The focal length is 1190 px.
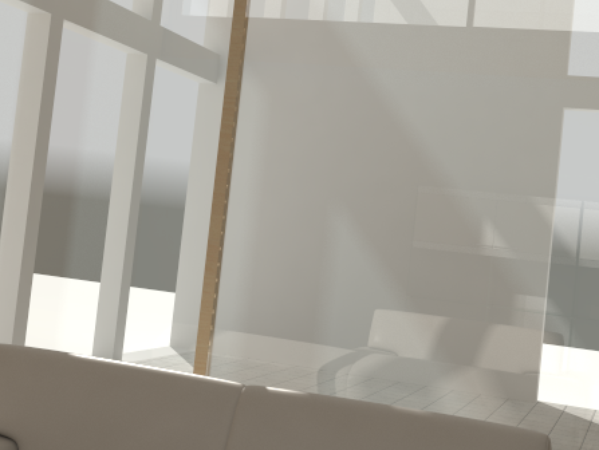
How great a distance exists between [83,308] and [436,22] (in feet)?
5.70

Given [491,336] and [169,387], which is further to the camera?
[491,336]

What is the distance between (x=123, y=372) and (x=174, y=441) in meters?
0.29

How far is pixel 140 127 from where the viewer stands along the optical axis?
459 cm

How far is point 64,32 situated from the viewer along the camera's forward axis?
15.4 feet

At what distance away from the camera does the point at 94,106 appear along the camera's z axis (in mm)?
4648

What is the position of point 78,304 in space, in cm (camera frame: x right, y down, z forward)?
(-87, 31, 464)

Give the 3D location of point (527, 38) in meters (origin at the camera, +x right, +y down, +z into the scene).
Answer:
(0.79, -0.65, 4.17)

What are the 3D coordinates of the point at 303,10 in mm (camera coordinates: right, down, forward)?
(15, -800, 4397)

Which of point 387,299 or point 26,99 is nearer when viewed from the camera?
point 387,299

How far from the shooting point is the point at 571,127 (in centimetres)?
412

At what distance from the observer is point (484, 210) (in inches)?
165

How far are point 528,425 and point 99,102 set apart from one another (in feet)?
6.57

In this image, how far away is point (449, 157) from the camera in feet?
13.9

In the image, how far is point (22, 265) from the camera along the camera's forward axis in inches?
186

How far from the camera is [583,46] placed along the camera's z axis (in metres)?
4.12

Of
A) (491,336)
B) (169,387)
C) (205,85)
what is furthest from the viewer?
(205,85)

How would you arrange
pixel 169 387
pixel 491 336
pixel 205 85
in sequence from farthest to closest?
1. pixel 205 85
2. pixel 491 336
3. pixel 169 387

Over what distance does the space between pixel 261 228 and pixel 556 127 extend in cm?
111

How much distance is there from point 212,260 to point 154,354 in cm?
43

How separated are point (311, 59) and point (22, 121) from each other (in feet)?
4.06

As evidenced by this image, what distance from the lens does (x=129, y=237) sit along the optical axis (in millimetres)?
4589
